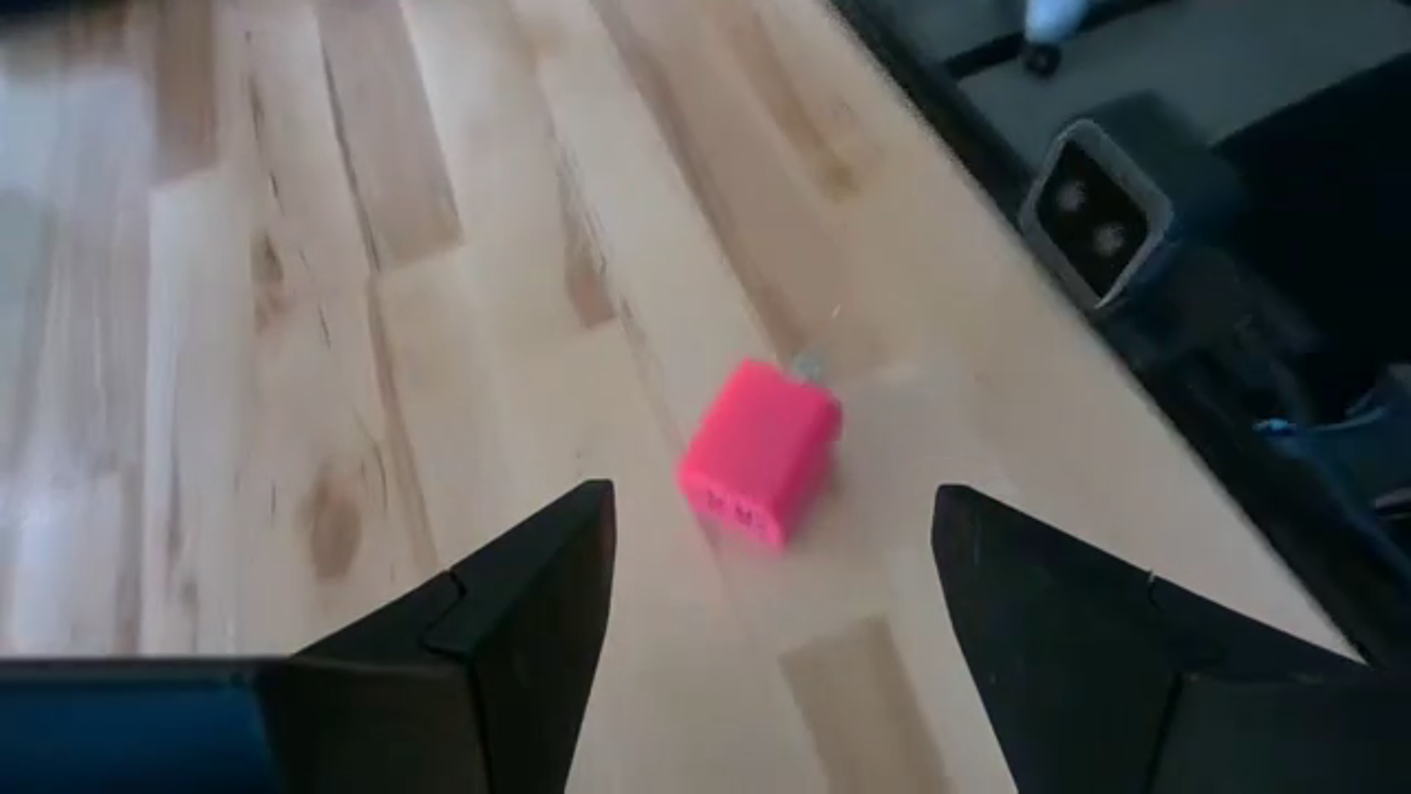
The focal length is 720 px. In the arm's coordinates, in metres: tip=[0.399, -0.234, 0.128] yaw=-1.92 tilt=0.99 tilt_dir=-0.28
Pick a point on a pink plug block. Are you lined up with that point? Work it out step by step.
Pink plug block: at (761, 453)
Where the gripper would land if it went straight down: (791, 693)
Error right in the picture ≈ -0.003 m
Error up in the picture ≈ 0.050 m
Picture right, in the arm's axes = (cos(yaw), sin(yaw)) = (cos(-1.92), sin(-1.92)) = (-0.342, -0.940)
Picture up, in the arm's axes = (-sin(yaw), cos(yaw)) = (0.940, -0.342)
Move = error right × picture right + error up × picture up = -0.003 × (-0.342, -0.940) + 0.050 × (0.940, -0.342) = (0.048, -0.014) m
Goal = tip + move = (0.399, -0.234) + (0.048, -0.014) = (0.447, -0.248) m
Distance to move = √(0.048² + (-0.014)²) = 0.050 m
Lined up (within 0.02 m)? 0.050 ≥ 0.02, so no
